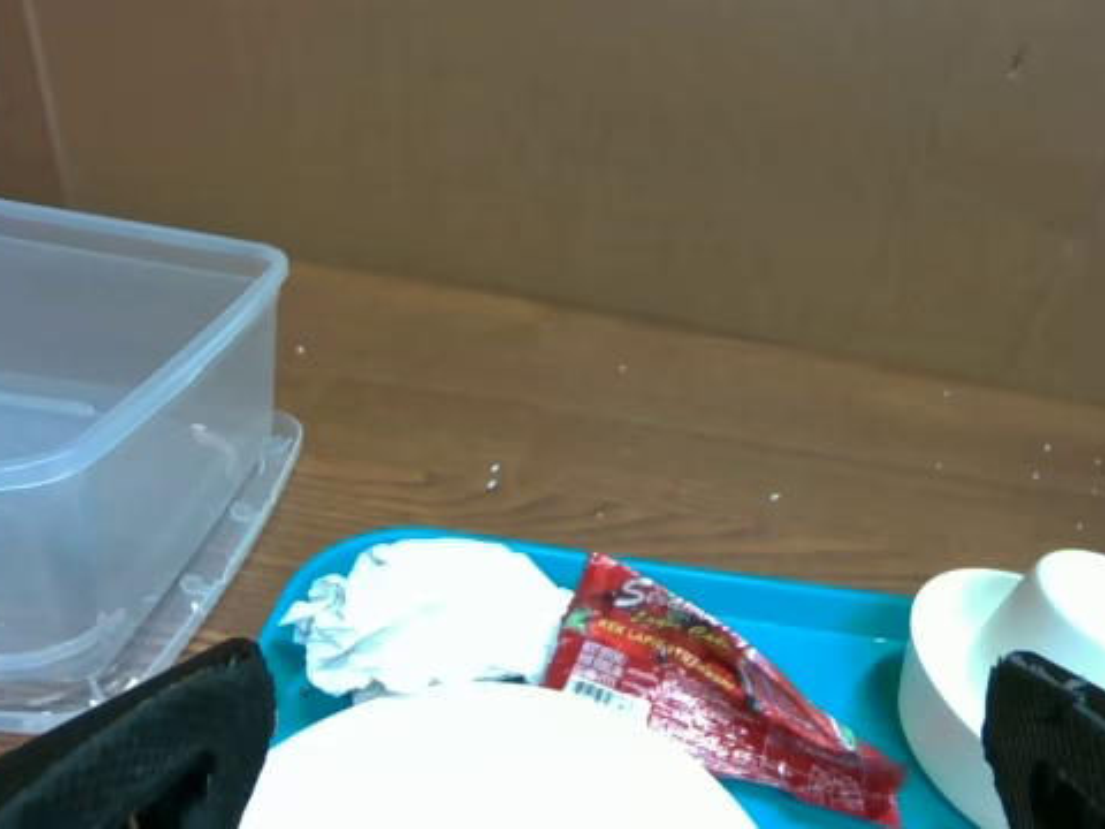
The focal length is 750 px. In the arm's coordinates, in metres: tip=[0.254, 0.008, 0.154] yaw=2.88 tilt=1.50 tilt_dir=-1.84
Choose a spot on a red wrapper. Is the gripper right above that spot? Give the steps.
Red wrapper: pixel (648, 657)
Going straight down, the gripper lands: below the picture
Offset right in the picture ≈ 0.035 m
Offset up in the picture ≈ 0.133 m
Picture right, in the arm's axes = (cos(yaw), sin(yaw)) = (cos(2.88), sin(2.88)) = (-0.966, 0.259)
Picture up, in the arm's axes = (-sin(yaw), cos(yaw)) = (-0.259, -0.966)
Move = offset right * picture right + offset up * picture up = 0.035 * (-0.966, 0.259) + 0.133 * (-0.259, -0.966) = (-0.068, -0.119) m
Goal = tip + move = (0.254, 0.008) + (-0.068, -0.119) = (0.186, -0.111) m
Distance to move = sqrt((-0.068)^2 + (-0.119)^2) = 0.137 m
Lined up (within 0.02 m)? 0.137 >= 0.02, so no
